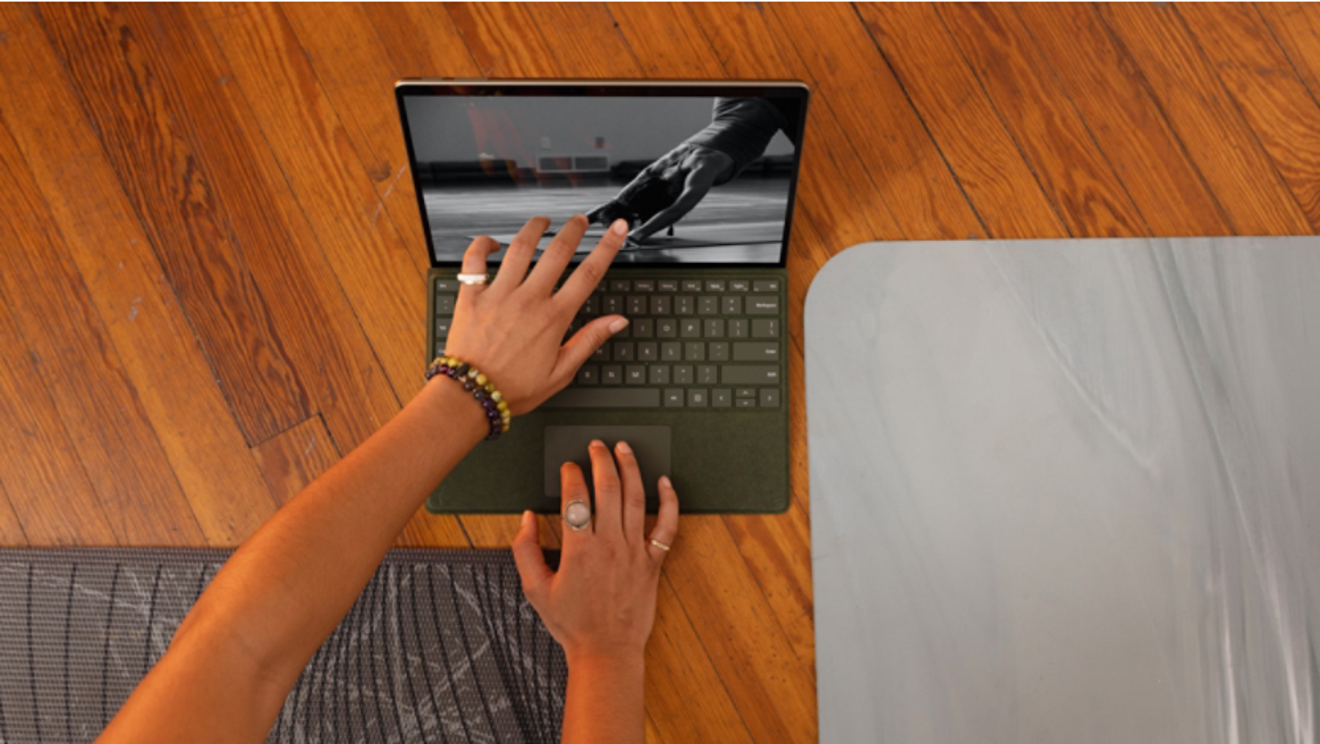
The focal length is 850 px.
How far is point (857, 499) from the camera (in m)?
0.687
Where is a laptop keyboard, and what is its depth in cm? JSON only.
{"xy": [673, 344], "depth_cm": 69.9}
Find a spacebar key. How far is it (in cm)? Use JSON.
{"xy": [605, 398], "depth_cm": 69.4}
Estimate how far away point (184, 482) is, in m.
0.711
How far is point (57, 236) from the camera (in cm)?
72.8
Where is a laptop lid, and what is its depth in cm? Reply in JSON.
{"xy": [610, 163], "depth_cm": 62.1}
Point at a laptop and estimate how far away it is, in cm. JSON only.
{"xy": [659, 277], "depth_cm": 70.2}
